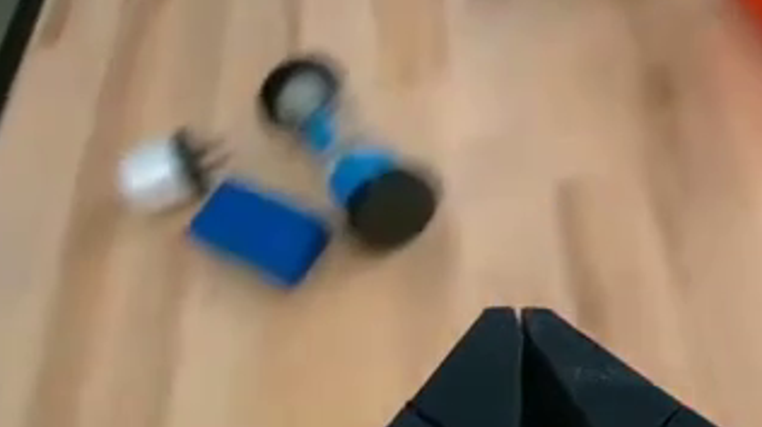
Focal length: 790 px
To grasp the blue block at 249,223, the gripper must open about 1.4 inches.
